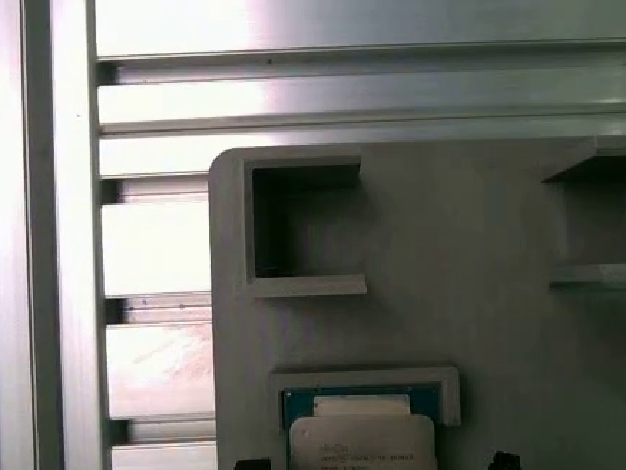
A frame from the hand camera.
How far is the grey fixture at <490, 278> from where the picture was taken?
[A] 0.11 metres [B] 0.18 metres
Answer:
B
Please compute the straight-line distance between the grey fixture at <490, 278> and point <599, 396>.
[A] 0.03 metres [B] 0.05 metres
Answer:
B
distance from camera to point <598, 101>?
[A] 0.09 metres [B] 0.41 metres [C] 0.19 metres
Answer:
C
Point <258, 383> — depth?
[A] 0.12 metres [B] 0.28 metres [C] 0.18 metres
Answer:
C
